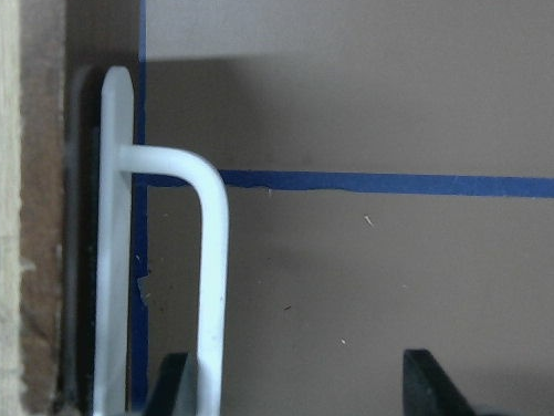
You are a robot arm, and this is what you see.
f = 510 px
Verify: the spot at <51, 149> has smaller depth from the camera than the spot at <447, 345>.
1) No
2) Yes
2
Which sits closer to the camera, the spot at <81, 365> or the spot at <60, 10>, in this frame?
1) the spot at <60, 10>
2) the spot at <81, 365>
1
Estimate depth: the spot at <261, 177>.
1) 269 mm
2) 392 mm
1
